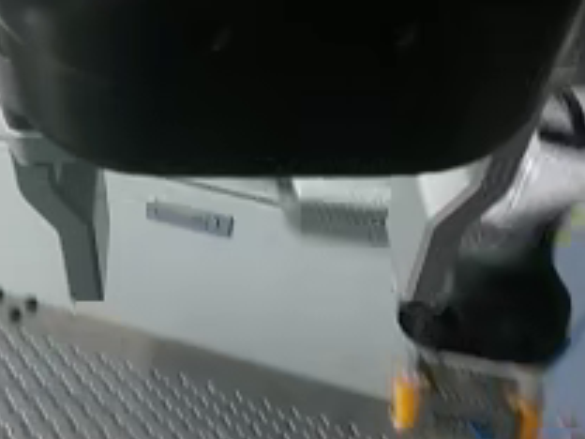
Between the spot at pixel x=572, y=361 and the spot at pixel x=43, y=268, the one that lies farther from the camera is the spot at pixel x=43, y=268.
Between the spot at pixel x=74, y=325 and the spot at pixel x=195, y=310, the more distant from the lens is the spot at pixel x=195, y=310.
By my estimate, the spot at pixel x=251, y=184 is 108.6 centimeters from the camera.
The camera's distance to the spot at pixel x=344, y=361 comes out to 110.9 centimeters.
